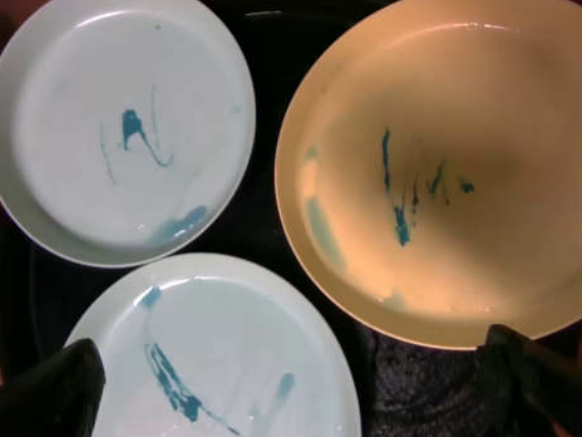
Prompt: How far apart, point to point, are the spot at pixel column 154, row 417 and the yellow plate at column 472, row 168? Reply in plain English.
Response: From the spot at pixel column 154, row 417 to the yellow plate at column 472, row 168 it is 23.4 cm.

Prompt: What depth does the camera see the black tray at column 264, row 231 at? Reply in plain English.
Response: Relative to the camera, the black tray at column 264, row 231 sits at a depth of 25.7 cm.

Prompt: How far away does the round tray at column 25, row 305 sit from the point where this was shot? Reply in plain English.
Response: From where the picture was taken, the round tray at column 25, row 305 is about 27.8 cm away.

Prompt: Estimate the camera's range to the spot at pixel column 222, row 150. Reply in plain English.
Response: Relative to the camera, the spot at pixel column 222, row 150 sits at a depth of 26.5 cm.

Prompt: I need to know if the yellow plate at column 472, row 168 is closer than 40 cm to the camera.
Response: Yes.

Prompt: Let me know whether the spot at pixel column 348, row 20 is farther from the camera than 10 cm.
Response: Yes.

